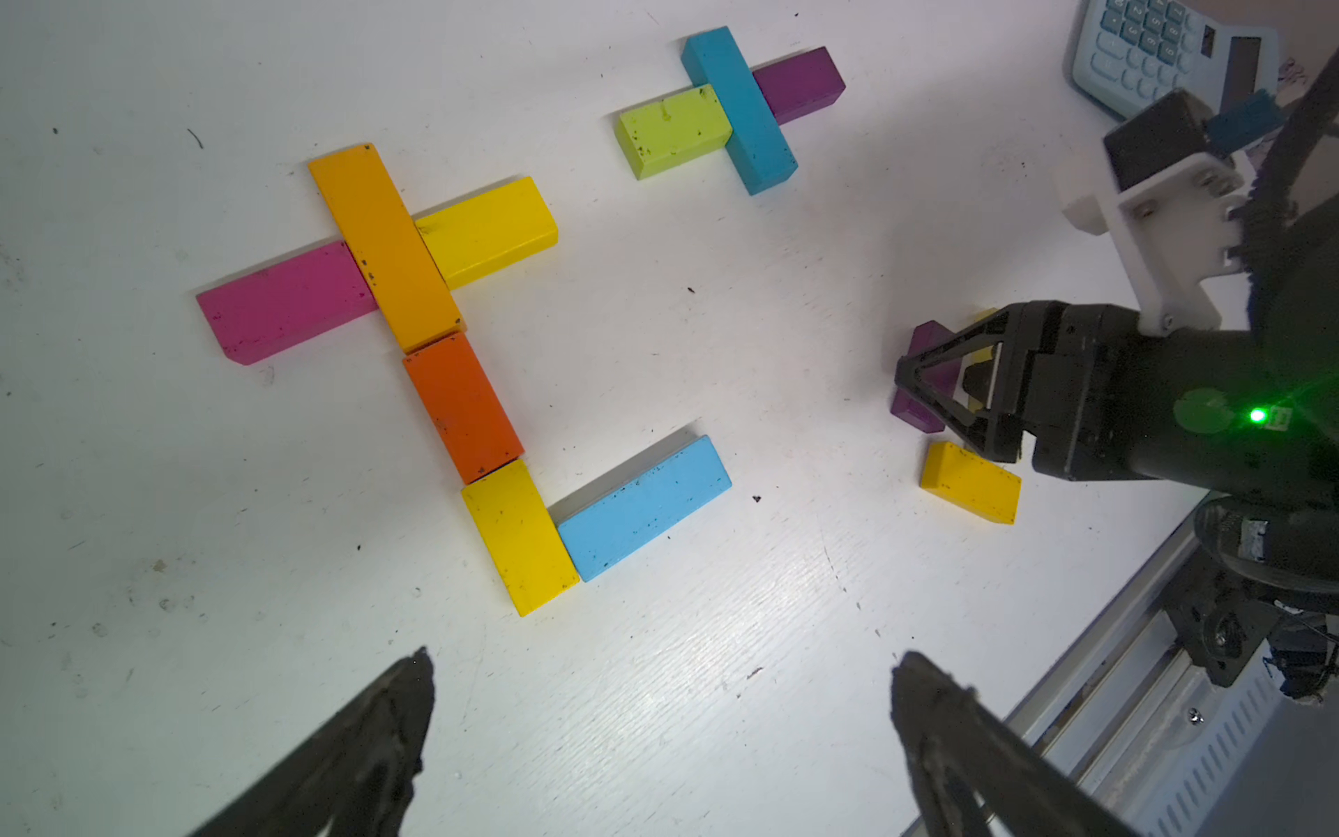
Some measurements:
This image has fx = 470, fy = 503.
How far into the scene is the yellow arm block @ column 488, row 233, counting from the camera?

From the lens, the yellow arm block @ column 488, row 233 is about 227 millimeters away.

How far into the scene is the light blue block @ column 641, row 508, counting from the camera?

From the lens, the light blue block @ column 641, row 508 is about 228 millimeters away.

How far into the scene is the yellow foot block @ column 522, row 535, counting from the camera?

From the lens, the yellow foot block @ column 522, row 535 is about 212 millimeters away.

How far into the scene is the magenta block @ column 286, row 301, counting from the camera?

From the lens, the magenta block @ column 286, row 301 is about 201 millimeters away.

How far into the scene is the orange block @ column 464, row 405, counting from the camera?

From the lens, the orange block @ column 464, row 405 is about 214 millimeters away.

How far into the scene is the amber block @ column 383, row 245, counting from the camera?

From the lens, the amber block @ column 383, row 245 is about 214 millimeters away.

